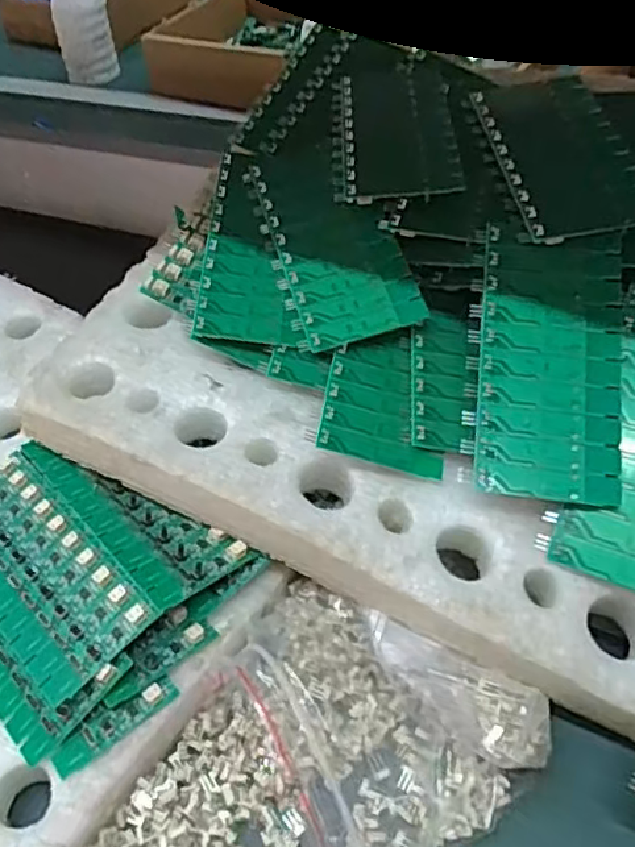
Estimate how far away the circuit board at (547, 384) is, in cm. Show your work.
Edges: (568, 241), (556, 503)
Actual span: about 12.5 cm
Span in the image = sqrt((568 - 556)^2 + (503 - 241)^2) = 262 px
Focal length: about 730 px
Distance from the camera = focal length * actual span / span in the image = 730 * 12.5 / 262 = 34.8 cm
